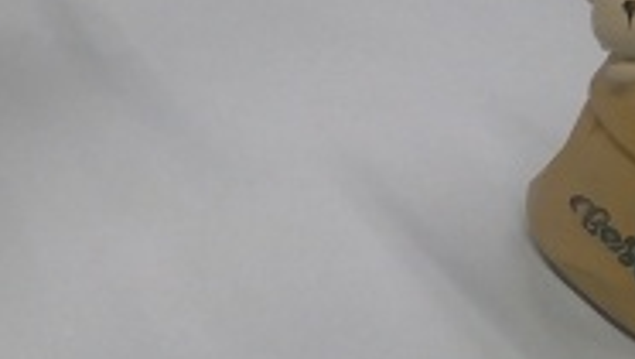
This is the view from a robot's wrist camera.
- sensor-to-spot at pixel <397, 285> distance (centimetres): 25.1
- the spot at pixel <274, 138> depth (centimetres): 30.0
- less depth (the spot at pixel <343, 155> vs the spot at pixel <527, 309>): spot at pixel <527, 309>
